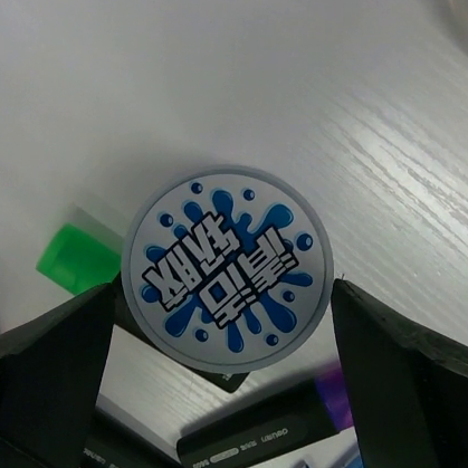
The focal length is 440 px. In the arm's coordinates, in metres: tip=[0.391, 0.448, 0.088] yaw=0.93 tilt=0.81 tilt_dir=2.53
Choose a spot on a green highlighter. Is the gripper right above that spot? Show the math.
Green highlighter: pixel (75, 259)
Spot straight below the gripper: (222, 291)
Offset right in the picture: about -0.066 m
Offset up in the picture: about 0.007 m
Picture right, in the arm's axes = (cos(yaw), sin(yaw)) = (cos(0.93), sin(0.93)) = (0.598, 0.802)
Picture up, in the arm's axes = (-sin(yaw), cos(yaw)) = (-0.802, 0.598)
Move = offset right * picture right + offset up * picture up = -0.066 * (0.598, 0.802) + 0.007 * (-0.802, 0.598) = (-0.045, -0.049) m
New position = tip + move = (0.391, 0.448) + (-0.045, -0.049) = (0.346, 0.399) m
Distance to move = sqrt((-0.045)^2 + (-0.049)^2) = 0.067 m
Lined up (within 0.02 m)? 0.067 >= 0.02, so no
